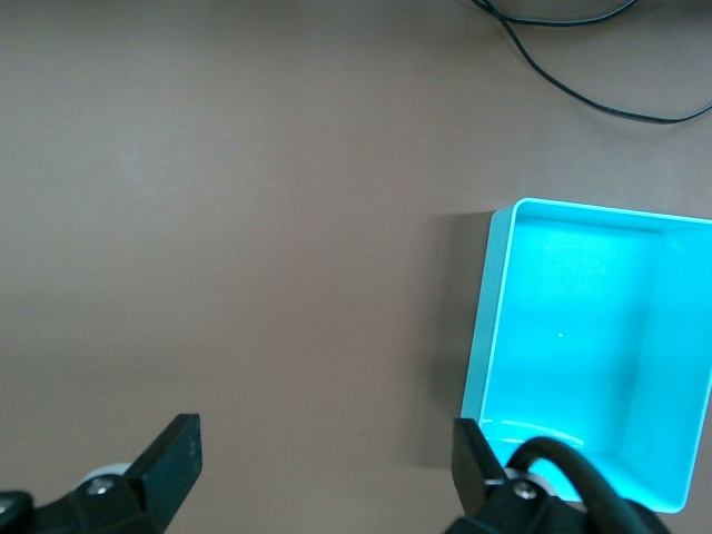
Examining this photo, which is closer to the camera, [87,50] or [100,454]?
[87,50]

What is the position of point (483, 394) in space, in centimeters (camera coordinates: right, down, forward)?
(13.3, 13.4, 45.8)

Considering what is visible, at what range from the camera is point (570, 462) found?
10.7 centimetres

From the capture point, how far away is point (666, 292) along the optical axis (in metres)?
0.54

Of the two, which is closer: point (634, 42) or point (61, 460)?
point (634, 42)

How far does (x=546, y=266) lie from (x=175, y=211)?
1.543 feet

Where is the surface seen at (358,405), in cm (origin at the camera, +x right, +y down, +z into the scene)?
(0.0, 17.8, 56.0)

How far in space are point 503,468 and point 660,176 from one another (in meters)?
0.56

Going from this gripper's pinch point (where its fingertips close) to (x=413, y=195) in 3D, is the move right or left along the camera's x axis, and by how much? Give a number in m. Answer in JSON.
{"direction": "right", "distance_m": 0.078}

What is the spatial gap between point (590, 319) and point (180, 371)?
1.745ft

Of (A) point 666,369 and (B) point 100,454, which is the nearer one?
(A) point 666,369

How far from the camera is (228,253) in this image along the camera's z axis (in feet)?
1.76

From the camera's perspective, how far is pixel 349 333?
1.804ft

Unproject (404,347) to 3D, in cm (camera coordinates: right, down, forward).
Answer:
(5.9, 10.1, 55.3)

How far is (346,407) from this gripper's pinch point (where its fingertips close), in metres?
0.41

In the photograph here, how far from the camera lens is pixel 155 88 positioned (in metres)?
0.52

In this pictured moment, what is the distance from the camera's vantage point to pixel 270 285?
0.54 meters

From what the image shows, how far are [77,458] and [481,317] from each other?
558mm

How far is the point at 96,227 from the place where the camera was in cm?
53.3

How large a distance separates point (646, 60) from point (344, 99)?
0.37 m

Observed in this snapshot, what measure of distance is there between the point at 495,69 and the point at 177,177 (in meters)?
0.41

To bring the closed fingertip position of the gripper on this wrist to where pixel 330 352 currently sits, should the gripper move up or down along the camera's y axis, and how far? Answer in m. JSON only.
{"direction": "down", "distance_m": 0.047}

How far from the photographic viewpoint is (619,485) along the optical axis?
1.646 feet

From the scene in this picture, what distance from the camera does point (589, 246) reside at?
21.29 inches

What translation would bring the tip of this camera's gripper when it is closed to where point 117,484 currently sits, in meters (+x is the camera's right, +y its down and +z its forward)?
(-0.050, -0.005, -0.056)
